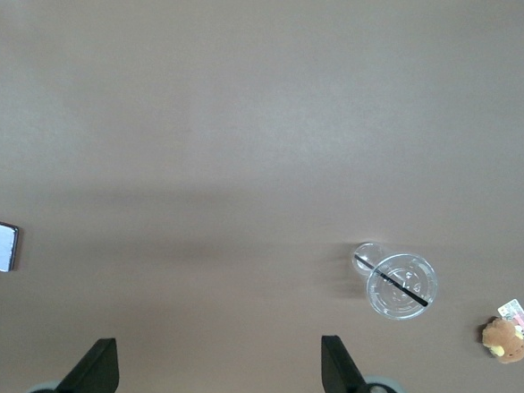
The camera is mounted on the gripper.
1. What is the lateral distance, with direction, from the gripper tips to the plastic cup at [400, 279]? Tell me briefly.
23.9cm to the right or so.
2. how far forward must the claw go to be level with the plastic cup at [400, 279]
Tell me briefly.
32.0cm.
